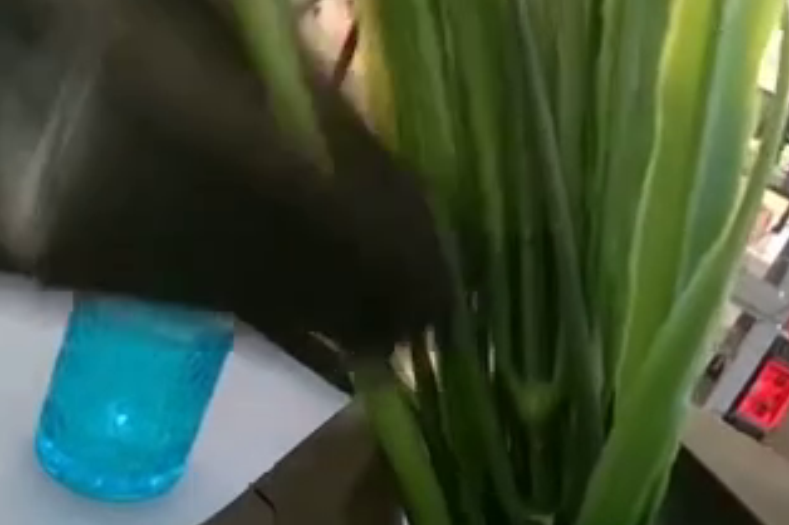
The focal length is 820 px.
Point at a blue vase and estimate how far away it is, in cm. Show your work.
Position in the image: (141, 357)
Endpoints: (54, 377), (201, 421)
Apparent size = √((201 − 54)² + (421 − 377)²) = 153 px
Real size ≈ 5.9 cm
Distance from the camera = focal length × real size ÷ apparent size = 820 × 5.9 ÷ 153 = 31.6 cm
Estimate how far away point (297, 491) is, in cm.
7.4
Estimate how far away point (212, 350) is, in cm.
32.0
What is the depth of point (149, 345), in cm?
30.6
